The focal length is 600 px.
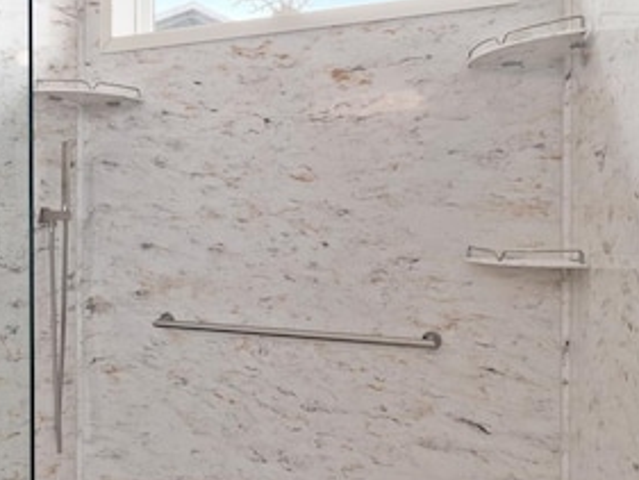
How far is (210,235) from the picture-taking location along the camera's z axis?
5.82 ft

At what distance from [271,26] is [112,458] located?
142cm

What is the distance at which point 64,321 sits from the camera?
5.80ft

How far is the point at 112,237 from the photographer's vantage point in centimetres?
184

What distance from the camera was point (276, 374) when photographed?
1.74 metres

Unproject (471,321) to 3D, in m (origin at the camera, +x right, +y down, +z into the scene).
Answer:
(0.38, 0.21, 1.61)

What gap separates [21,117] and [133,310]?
3.28ft

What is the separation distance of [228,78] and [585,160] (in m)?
0.96

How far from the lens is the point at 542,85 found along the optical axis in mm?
1554

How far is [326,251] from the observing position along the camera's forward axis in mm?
1699

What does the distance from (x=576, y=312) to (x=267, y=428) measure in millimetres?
873

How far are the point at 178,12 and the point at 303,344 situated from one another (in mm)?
1133

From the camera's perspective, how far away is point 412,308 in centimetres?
165

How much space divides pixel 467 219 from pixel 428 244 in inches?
4.6

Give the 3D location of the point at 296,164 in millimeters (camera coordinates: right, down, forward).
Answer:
(-77, -216, 1707)

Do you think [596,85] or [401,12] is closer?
[596,85]

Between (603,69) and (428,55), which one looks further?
(428,55)

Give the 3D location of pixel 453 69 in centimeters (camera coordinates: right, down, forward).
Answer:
(33, -44, 160)

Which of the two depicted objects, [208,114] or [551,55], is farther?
[208,114]

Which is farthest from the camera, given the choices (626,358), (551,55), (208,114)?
(208,114)

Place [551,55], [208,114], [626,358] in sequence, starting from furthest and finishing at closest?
[208,114]
[551,55]
[626,358]

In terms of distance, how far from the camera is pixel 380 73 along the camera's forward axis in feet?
5.41
